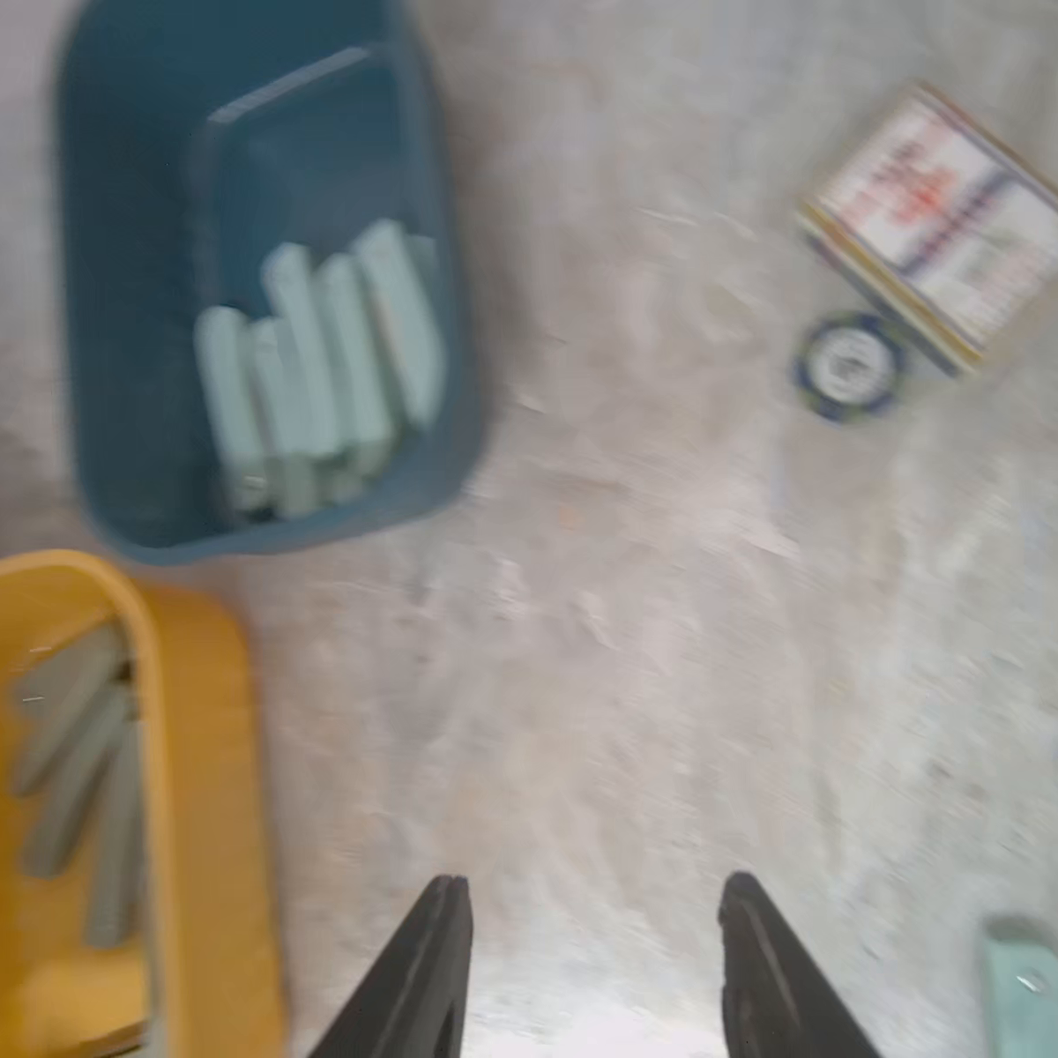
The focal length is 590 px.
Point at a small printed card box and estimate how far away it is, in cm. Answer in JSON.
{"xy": [951, 229], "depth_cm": 21.8}
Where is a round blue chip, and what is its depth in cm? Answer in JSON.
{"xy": [845, 368], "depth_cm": 23.4}
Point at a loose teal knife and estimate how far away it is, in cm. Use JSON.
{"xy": [1025, 979], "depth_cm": 20.2}
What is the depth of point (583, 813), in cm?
24.6
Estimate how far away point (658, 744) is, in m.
0.242
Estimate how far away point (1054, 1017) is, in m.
0.199
